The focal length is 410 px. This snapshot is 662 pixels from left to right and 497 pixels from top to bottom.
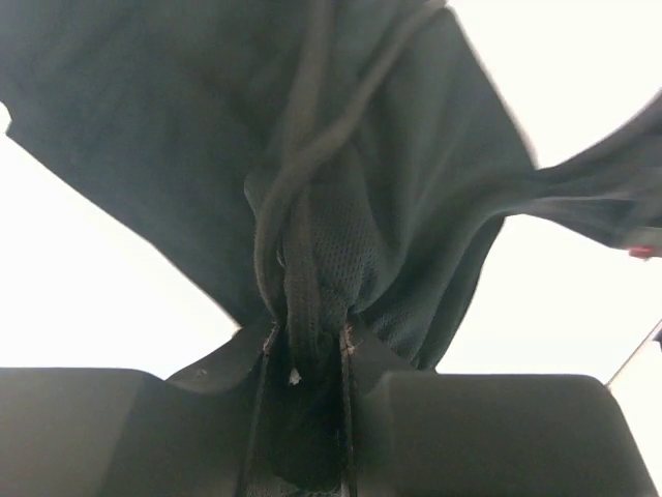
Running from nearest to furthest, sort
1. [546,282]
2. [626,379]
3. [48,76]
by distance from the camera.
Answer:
[48,76], [546,282], [626,379]

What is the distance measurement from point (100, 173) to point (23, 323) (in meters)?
0.083

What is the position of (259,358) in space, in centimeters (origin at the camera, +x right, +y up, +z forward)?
(-1.5, -2.2, 8.5)

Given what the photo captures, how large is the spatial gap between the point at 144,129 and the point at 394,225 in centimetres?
12.5

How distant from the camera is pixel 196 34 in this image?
180mm

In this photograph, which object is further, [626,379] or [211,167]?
[626,379]

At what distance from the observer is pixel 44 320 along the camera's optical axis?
0.197m

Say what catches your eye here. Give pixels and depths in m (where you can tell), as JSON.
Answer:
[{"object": "shorts", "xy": [353, 185]}, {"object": "drawstring", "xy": [300, 260], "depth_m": 0.129}]

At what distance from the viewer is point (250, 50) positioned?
0.625ft

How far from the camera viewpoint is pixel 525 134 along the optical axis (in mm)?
302

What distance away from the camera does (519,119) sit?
296 mm

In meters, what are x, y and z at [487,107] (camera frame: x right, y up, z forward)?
(0.099, 0.092, 0.256)

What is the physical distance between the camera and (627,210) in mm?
242

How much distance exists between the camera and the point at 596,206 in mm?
254

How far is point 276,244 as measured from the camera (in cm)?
13.6

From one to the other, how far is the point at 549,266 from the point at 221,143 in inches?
11.76

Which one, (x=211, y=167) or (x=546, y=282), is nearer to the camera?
(x=211, y=167)

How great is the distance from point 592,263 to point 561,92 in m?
0.168
